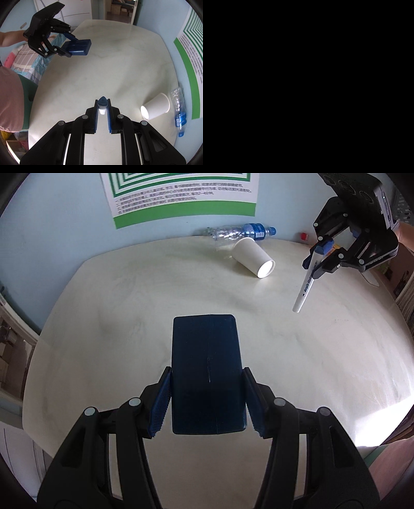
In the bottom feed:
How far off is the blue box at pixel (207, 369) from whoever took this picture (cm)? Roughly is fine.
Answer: Roughly 11 cm
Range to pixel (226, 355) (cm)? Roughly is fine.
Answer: Roughly 12 cm
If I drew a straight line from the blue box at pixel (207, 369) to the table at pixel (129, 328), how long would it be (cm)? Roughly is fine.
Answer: Roughly 22 cm
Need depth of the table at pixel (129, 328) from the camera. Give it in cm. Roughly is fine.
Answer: Roughly 27 cm
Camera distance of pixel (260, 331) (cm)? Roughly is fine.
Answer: Roughly 26 cm
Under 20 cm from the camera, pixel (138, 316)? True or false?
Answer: False
